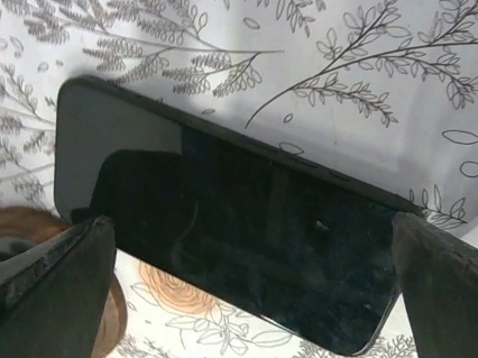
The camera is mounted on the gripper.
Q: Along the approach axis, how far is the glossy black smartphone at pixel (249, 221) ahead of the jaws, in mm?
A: Approx. 18 millimetres.
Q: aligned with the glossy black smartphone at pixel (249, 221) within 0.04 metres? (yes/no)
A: Yes.
